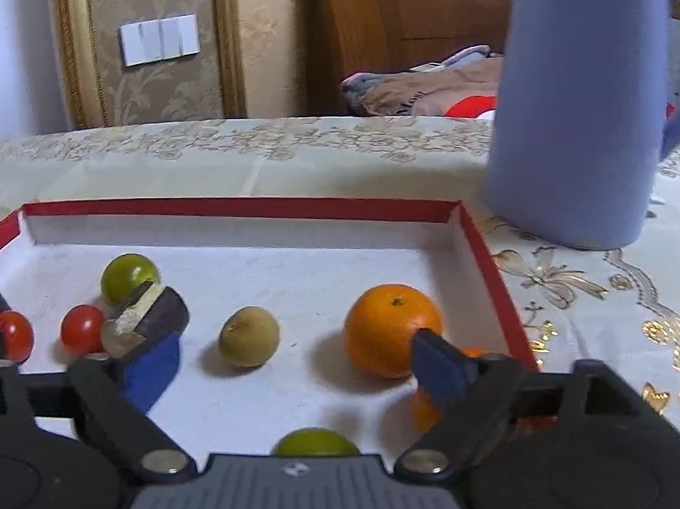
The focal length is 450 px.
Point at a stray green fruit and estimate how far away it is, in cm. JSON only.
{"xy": [249, 339], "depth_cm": 19.2}
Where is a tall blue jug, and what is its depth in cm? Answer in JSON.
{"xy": [583, 134], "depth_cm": 25.2}
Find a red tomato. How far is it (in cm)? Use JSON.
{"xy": [14, 325], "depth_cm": 19.7}
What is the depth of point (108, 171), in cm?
43.2
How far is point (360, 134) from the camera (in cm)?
49.8
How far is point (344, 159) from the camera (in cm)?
43.1
